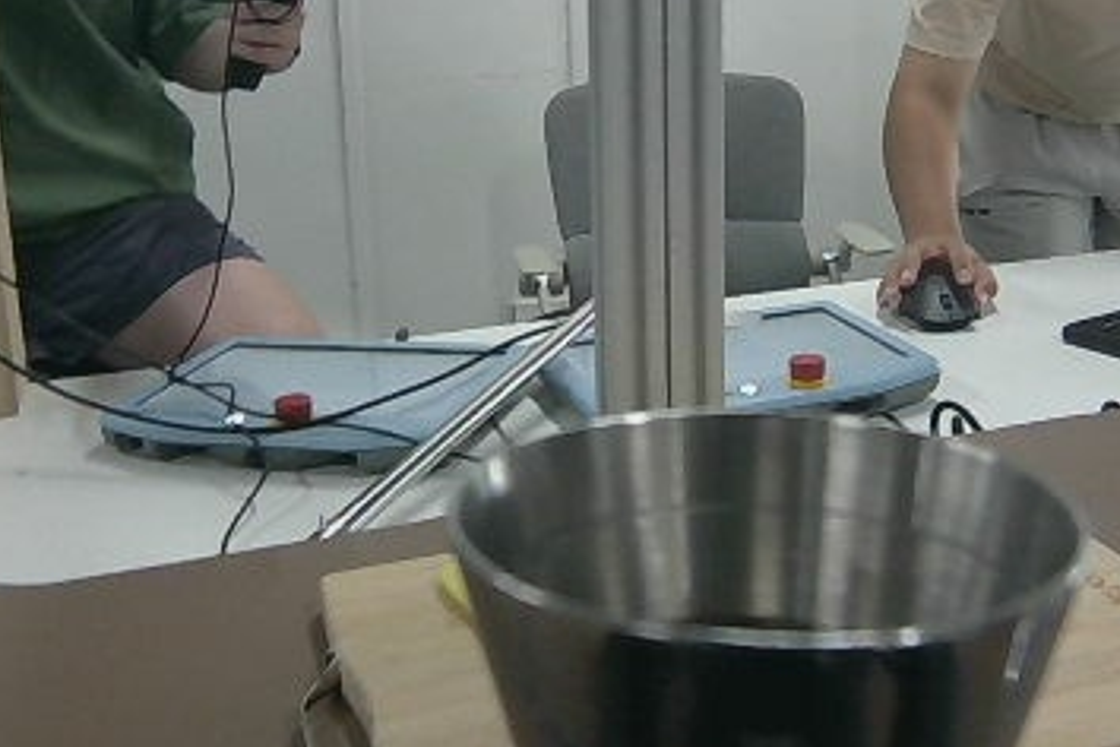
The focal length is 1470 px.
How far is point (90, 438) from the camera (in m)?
1.171
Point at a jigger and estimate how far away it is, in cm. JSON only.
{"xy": [770, 742], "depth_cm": 18.3}
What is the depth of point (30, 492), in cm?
106.3
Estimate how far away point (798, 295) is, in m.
1.453
